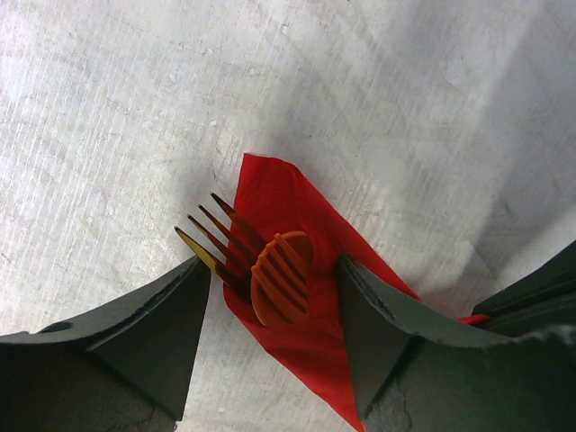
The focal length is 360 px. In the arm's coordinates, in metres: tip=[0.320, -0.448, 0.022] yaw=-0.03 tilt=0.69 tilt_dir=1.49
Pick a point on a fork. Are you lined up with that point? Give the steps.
Fork: pixel (265, 272)
Spot straight below the gripper: (274, 260)
Error right in the picture ~ -0.003 m
Error up in the picture ~ 0.002 m
Picture right, in the arm's axes = (cos(yaw), sin(yaw)) = (cos(-0.03), sin(-0.03)) = (1.000, -0.030)
Picture up, in the arm's axes = (-sin(yaw), cos(yaw)) = (0.030, 1.000)
Move = error right * picture right + error up * picture up = -0.003 * (1.000, -0.030) + 0.002 * (0.030, 1.000) = (-0.003, 0.002) m
New position = tip + move = (0.320, -0.448) + (-0.003, 0.002) = (0.317, -0.446) m
Length of the move = sqrt((-0.003)**2 + 0.002**2) = 0.004 m
Lined up (within 0.02 m)? 0.004 < 0.02, so yes
